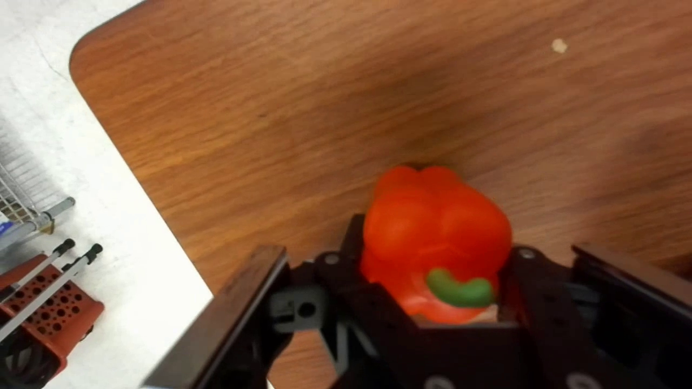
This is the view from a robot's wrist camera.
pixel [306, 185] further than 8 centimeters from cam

Yes

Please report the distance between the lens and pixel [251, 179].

Depth: 18.9 centimeters.

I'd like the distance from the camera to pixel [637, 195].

The camera is 17.2 centimeters from pixel [637, 195].

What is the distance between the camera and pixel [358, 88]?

Approximately 16.7 centimeters.

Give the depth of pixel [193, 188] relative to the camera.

It's roughly 19.4 centimeters from the lens.

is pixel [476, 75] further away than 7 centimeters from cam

Yes

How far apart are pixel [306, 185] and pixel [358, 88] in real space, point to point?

Around 5.1 centimeters, point to point.

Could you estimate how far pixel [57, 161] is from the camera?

Roughly 103.0 centimeters.

